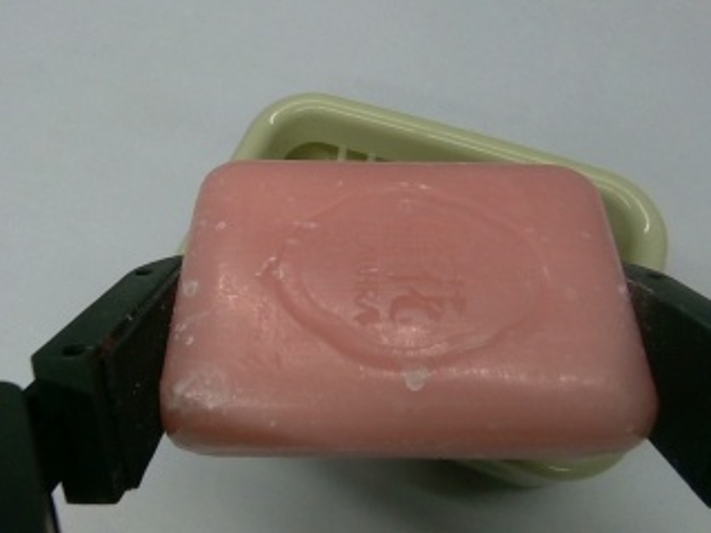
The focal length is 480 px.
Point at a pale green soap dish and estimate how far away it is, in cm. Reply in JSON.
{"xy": [314, 127], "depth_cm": 15.2}
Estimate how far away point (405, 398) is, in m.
0.066
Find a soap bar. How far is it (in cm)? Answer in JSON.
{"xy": [405, 325], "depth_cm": 7.1}
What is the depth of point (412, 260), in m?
0.076
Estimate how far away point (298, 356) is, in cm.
6.9
